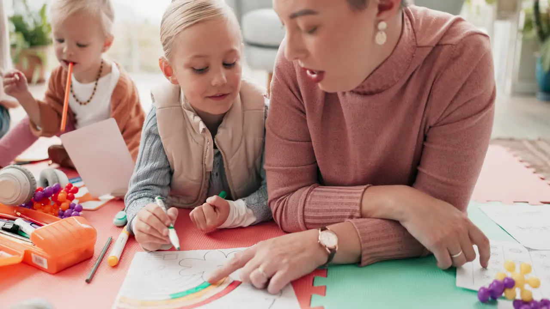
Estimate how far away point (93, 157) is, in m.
1.423
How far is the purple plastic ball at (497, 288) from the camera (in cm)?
88.8
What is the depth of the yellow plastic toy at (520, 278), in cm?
90.5
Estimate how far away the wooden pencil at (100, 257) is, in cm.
106.9
